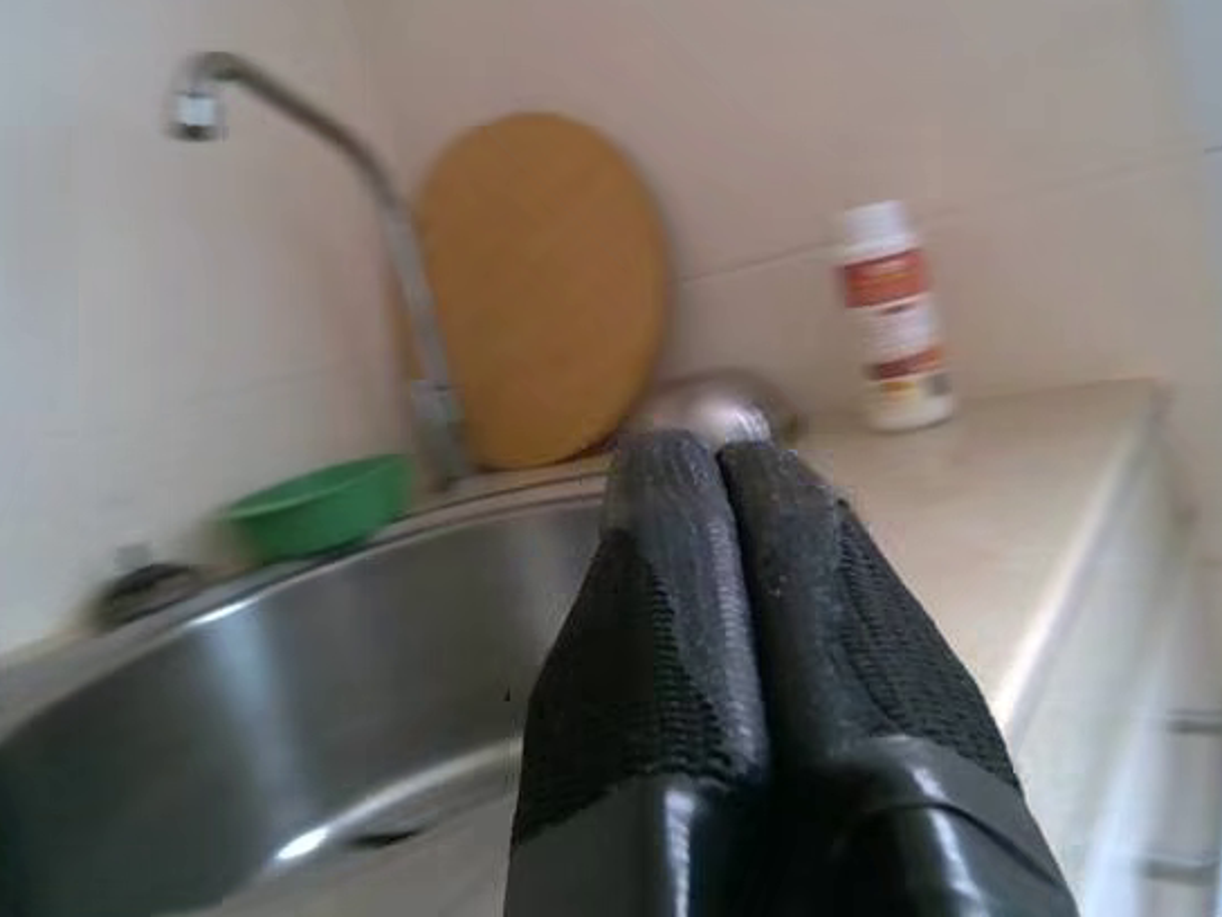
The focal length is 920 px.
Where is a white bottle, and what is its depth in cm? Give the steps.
Pixel: (881, 264)
Endpoints: (871, 206), (913, 427)
Apparent size = √((913 − 871)² + (427 − 206)²) = 225 px
Actual size ≈ 13.3 cm
Depth = focal length × actual size / apparent size = 920 × 13.3 / 225 = 54.4 cm
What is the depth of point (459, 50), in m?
0.800
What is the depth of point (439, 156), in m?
0.801
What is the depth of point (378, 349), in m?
0.807
